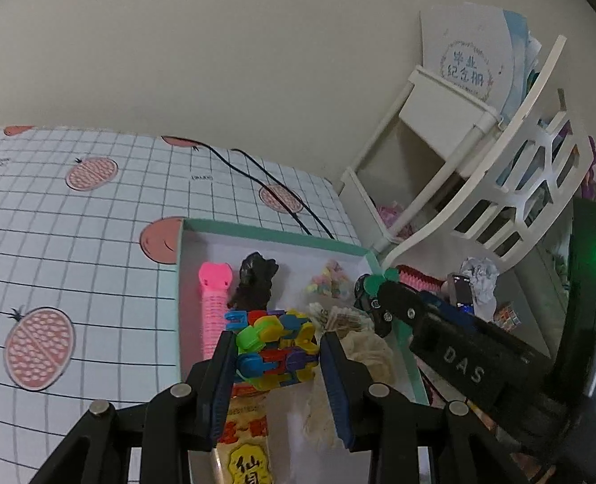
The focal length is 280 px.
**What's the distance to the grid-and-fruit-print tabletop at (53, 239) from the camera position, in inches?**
~7 inches

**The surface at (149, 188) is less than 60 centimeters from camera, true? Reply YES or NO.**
YES

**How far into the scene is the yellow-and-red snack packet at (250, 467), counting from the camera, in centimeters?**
~11 centimeters

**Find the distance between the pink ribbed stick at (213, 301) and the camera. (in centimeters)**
~19 centimeters

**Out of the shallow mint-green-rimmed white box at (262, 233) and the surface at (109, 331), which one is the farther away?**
the shallow mint-green-rimmed white box at (262, 233)

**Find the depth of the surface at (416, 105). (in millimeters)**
~404 millimeters

